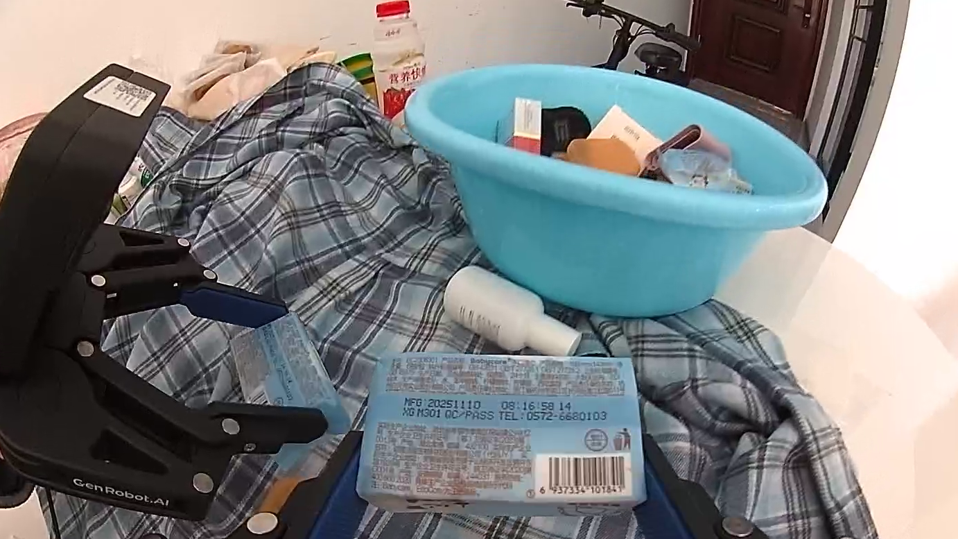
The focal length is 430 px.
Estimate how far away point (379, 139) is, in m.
0.43
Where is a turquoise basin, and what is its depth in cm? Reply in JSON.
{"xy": [602, 258], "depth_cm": 22.3}
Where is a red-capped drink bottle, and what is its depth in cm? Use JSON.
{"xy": [398, 57], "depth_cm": 41.0}
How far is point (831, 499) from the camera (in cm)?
15.5
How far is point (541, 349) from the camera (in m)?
0.26
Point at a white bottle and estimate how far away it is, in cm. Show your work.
Location: (505, 306)
Endpoints: (446, 285), (576, 351)
Span in pixels = √((576 - 446)² + (351 - 285)²) = 146 px
Actual span ≈ 9.1 cm
Distance = focal length × actual span / span in pixels = 430 × 9.1 / 146 = 26.8 cm
